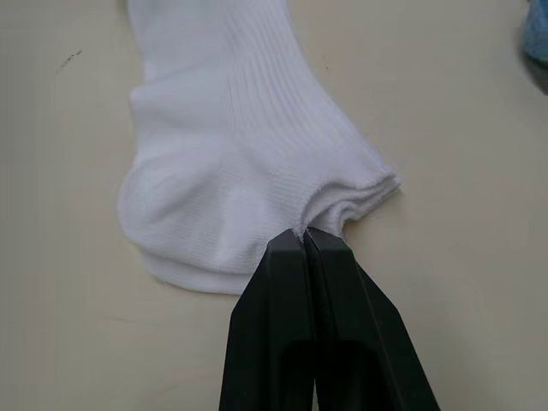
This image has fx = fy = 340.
how far apart point (321, 314) and point (244, 48)
Use millimetres. Digits only.
133

Report the depth value at point (151, 117). Use millimetres. Digits only.
142

Which lies at a shorter distance from the camera: point (120, 199) or point (342, 254)?
point (342, 254)

Of the two, point (321, 314) and point (363, 220), which one is farther back?
point (363, 220)

Could you estimate how far point (521, 82) is from the camera? Use millimetres. Digits only.
153

From the camera, how far is point (244, 48)? Use millimetres. Digits only.
155

